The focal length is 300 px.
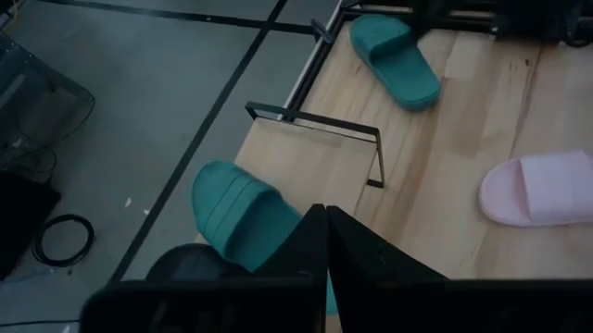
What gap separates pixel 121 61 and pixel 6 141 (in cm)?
98.7

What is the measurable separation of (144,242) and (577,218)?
175.7cm

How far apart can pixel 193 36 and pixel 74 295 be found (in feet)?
6.128

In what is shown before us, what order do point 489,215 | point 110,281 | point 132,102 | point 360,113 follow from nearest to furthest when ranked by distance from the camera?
point 489,215
point 360,113
point 110,281
point 132,102

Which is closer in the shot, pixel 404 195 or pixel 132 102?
pixel 404 195

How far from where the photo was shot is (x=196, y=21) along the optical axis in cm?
233.1

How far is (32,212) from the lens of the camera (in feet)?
6.019

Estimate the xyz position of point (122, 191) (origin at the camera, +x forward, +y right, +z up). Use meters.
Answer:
(1.820, -1.075, -0.131)

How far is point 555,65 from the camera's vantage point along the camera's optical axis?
0.514 metres

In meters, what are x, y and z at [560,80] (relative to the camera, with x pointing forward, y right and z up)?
(0.502, 0.442, 0.150)

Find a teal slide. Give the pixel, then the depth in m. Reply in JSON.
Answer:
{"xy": [240, 217], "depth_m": 0.338}

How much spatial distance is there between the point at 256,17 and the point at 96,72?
1.416 meters

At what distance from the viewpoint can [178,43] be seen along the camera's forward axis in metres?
2.288

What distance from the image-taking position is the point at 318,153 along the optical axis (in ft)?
1.368

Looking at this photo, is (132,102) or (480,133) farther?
(132,102)

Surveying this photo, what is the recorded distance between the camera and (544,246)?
0.416 meters

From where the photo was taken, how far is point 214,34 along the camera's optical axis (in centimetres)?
219.9

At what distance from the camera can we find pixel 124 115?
211.0 cm
